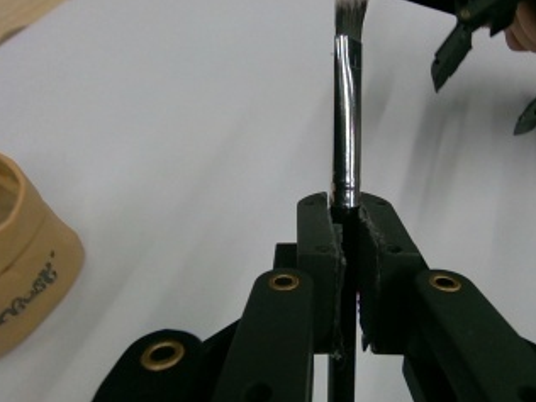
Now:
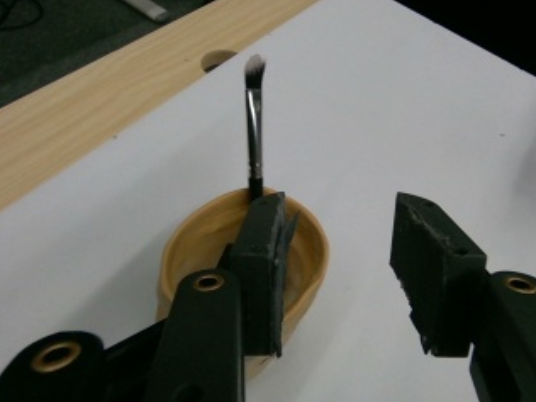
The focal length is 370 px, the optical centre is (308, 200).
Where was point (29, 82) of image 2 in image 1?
out of view
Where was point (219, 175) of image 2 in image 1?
[4, 153]
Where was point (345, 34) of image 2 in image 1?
out of view
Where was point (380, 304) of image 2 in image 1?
[183, 243]
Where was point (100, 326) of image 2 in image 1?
out of view
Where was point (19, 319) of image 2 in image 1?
out of view
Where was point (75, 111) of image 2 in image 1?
out of view
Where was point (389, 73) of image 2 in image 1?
[209, 16]
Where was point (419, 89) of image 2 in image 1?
[243, 25]
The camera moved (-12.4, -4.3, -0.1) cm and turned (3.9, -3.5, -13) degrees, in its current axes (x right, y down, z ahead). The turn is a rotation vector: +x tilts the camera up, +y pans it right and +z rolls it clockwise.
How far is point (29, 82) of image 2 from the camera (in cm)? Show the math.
Same point in image 1: out of view, so can't triangulate
Estimated depth ≈ 114.9 cm
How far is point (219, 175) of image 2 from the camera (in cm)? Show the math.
Same point in image 1: (4, 153)
Lens distortion: small
Without the rotation = (4, 153) rotated by (-3.9, 3.5, 13) degrees = (57, 119)
Disparity in x = 57 − 219 = -162 px
Pixels from centre = 57 − 308 = -251 px
Depth = (focal length × move right − pixels from centre × move ahead) / disparity = (370 × (-12.4) − (-251) × (-0.1)) / (-162) = (-4588 − 25.1) / (-162) = -4613.1 / (-162) = 28.5 cm
